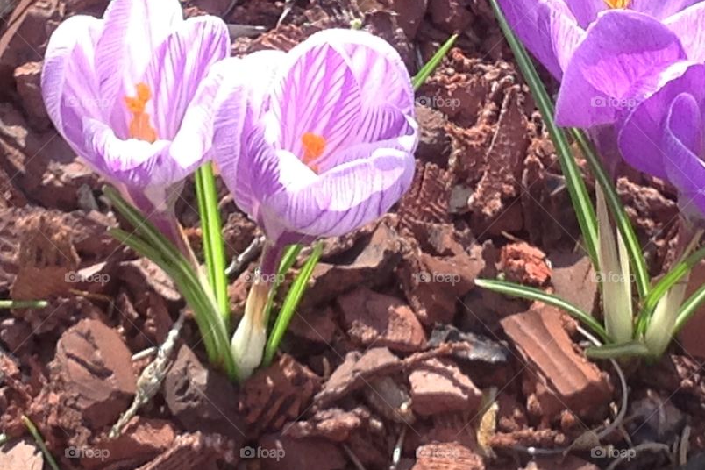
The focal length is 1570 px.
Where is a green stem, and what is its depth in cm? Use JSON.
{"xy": [206, 201], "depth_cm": 34.0}
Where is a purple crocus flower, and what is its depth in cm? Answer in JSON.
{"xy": [615, 0], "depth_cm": 34.3}
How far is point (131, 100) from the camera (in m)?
0.320
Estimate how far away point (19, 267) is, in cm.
35.3
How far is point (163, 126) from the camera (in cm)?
32.5
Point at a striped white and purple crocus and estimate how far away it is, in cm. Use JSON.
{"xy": [310, 147], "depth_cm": 31.6}
